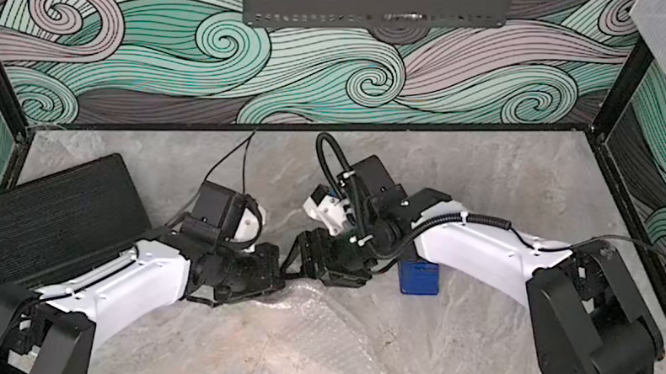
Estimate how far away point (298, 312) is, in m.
0.857
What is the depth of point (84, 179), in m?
1.078
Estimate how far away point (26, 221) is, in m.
1.022
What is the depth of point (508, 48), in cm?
113.7
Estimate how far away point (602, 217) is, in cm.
110.2
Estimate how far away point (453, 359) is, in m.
0.923
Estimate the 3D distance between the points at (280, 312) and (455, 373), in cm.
28.3
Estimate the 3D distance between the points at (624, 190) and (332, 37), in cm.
64.7
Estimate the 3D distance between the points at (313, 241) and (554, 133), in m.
0.674
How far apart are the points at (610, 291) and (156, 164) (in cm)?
84.3
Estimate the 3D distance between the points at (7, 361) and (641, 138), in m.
1.132
